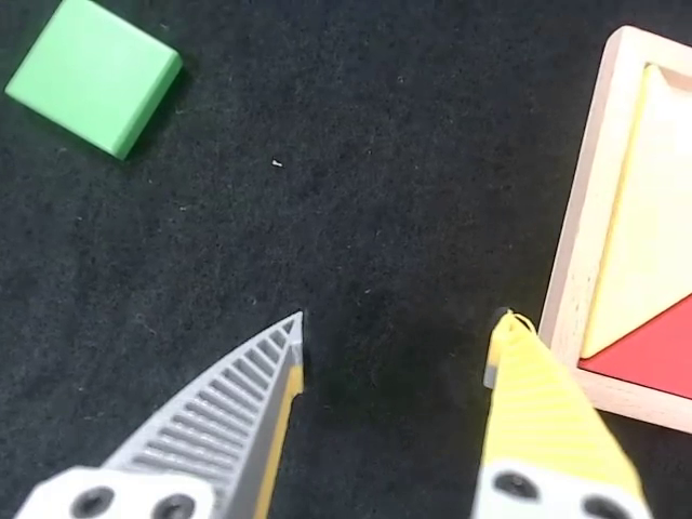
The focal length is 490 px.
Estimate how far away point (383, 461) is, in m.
0.149
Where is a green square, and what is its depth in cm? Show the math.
Pixel: (96, 74)
Edge pixels: (64, 126), (127, 22)
Apparent span = √((127 - 64)² + (126 - 22)²) = 122 px
Actual span ≈ 3.6 cm
Depth = focal length · actual span / apparent span = 490 · 3.6 / 122 = 14.5 cm
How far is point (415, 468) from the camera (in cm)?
15.0
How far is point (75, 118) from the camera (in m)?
0.142
